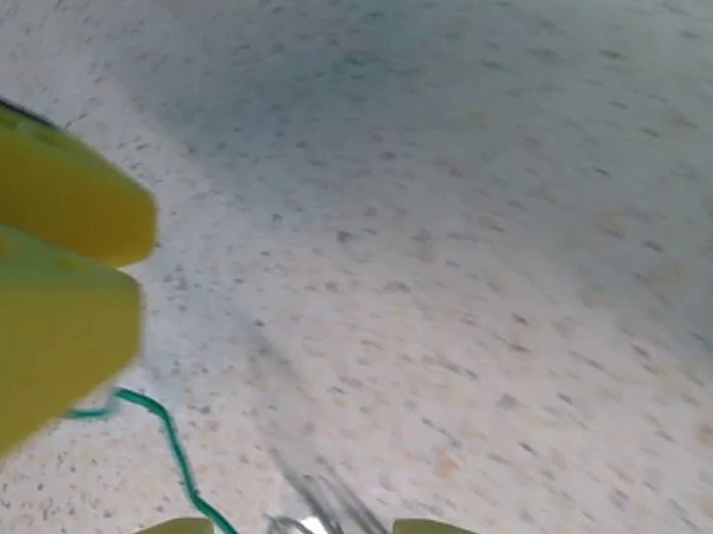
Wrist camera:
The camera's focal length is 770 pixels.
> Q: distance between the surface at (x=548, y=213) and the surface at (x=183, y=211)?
I get 13.5 centimeters.
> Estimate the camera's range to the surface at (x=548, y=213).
Depth: 21.1 centimeters.
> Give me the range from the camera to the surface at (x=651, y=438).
That's 18.6 centimeters.
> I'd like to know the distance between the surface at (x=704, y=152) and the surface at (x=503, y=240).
Just about 5.3 centimeters.
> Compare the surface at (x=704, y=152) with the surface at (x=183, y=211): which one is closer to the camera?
The closer one is the surface at (x=704, y=152).
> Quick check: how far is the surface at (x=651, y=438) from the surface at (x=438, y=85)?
It comes to 11.7 centimeters.
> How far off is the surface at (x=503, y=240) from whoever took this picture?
It's roughly 21.5 centimeters from the lens.
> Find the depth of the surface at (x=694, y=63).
20.0 centimeters or so.
